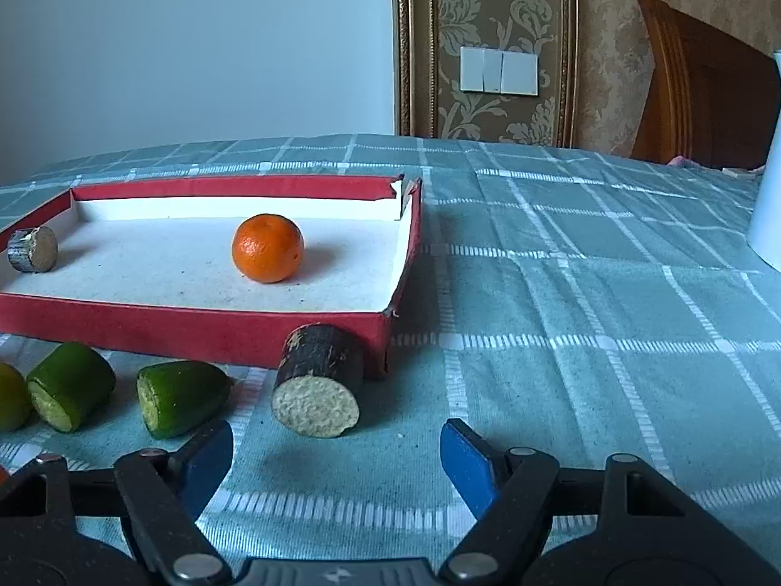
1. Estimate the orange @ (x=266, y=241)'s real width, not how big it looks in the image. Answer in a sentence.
Edge to edge, the orange @ (x=266, y=241) spans 4 centimetres.
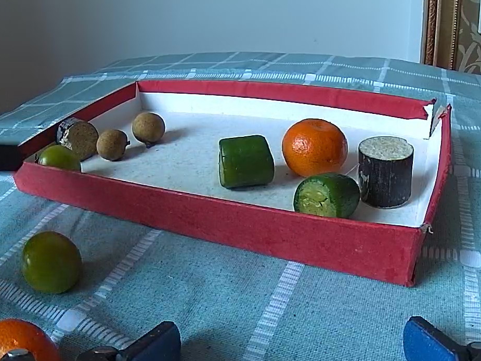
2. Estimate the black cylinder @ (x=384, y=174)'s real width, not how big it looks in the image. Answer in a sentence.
Edge to edge, the black cylinder @ (x=384, y=174) spans 3 centimetres.
